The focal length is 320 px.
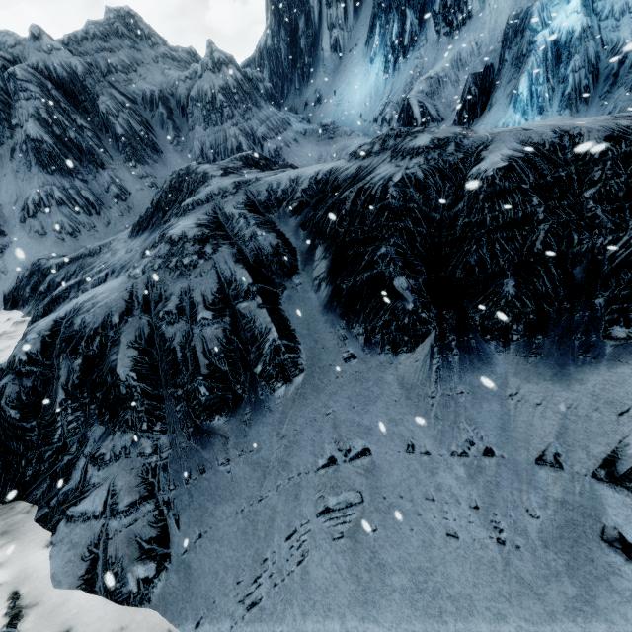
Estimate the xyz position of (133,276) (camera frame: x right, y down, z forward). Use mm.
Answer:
(-3457, -759, 5996)

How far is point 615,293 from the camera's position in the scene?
3.11 metres

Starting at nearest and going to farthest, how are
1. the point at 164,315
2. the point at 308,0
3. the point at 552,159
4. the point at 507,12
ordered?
the point at 552,159 → the point at 164,315 → the point at 507,12 → the point at 308,0

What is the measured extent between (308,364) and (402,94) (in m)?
18.5

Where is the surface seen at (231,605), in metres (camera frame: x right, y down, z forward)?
(-0.71, 2.44, 2.66)

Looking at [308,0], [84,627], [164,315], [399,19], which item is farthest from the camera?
[308,0]

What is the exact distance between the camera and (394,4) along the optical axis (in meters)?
17.6

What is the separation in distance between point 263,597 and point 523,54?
14559 millimetres

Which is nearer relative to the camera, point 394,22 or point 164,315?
point 164,315

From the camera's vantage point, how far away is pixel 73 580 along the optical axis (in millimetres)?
2975

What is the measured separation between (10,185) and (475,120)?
2083 cm

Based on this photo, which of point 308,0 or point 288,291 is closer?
point 288,291

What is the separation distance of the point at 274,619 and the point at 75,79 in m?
22.3

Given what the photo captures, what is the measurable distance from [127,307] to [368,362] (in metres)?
4.13

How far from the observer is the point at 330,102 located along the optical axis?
22781mm

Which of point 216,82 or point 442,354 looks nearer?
point 442,354

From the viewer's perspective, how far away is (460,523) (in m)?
2.59

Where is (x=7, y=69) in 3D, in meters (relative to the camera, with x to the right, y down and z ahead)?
(-15.00, -11.98, 15.36)

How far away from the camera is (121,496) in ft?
11.2

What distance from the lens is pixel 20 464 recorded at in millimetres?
4457

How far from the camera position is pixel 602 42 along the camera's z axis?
28.7ft

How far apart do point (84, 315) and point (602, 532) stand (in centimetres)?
698

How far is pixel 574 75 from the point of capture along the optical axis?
29.2ft
